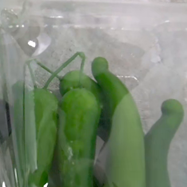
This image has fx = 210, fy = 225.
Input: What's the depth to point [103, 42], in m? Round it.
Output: about 0.19 m
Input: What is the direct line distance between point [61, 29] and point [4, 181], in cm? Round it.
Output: about 12 cm
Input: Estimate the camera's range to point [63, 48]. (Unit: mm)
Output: about 175 mm
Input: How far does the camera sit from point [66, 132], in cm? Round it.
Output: about 12 cm
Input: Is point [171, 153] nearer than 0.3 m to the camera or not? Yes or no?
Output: yes
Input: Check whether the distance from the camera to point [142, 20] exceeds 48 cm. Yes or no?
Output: no
